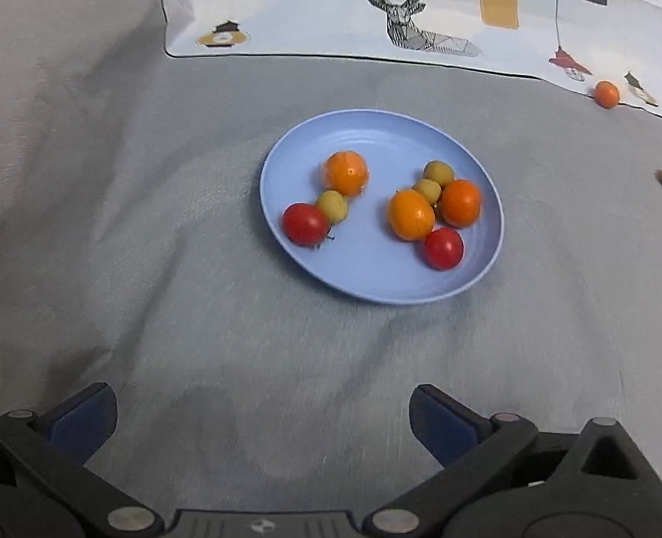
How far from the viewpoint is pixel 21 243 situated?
22.1 centimetres

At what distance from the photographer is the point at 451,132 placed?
429 millimetres

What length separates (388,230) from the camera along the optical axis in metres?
0.352

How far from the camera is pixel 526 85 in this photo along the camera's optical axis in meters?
0.493

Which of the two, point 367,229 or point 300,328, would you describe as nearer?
point 300,328

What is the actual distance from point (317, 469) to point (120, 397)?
0.132 m

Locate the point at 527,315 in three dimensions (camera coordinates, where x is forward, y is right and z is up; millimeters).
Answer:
(326, 154, -35)

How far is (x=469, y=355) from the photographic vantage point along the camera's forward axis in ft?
0.997

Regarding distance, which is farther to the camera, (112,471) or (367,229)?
(367,229)

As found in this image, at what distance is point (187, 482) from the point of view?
236 millimetres

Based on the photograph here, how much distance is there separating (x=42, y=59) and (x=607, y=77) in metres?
0.701

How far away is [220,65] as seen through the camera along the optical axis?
45.7 cm

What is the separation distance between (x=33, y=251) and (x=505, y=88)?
51.2 cm

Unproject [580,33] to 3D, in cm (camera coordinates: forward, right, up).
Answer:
(55.0, 40.0, 35.9)

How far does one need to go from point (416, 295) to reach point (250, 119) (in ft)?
0.748

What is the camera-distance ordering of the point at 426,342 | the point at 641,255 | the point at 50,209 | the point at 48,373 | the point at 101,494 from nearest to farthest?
the point at 101,494 < the point at 48,373 < the point at 50,209 < the point at 426,342 < the point at 641,255

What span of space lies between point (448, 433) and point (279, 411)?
170 millimetres

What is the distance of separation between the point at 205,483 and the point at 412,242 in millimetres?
229

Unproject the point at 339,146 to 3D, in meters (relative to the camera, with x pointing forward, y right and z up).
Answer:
(0.389, 0.009, 0.108)

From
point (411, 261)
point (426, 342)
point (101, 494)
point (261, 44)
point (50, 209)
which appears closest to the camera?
point (101, 494)

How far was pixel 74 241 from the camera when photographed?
28.4 centimetres

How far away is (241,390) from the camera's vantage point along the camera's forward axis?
0.271m

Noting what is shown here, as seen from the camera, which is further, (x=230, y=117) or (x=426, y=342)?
(x=230, y=117)
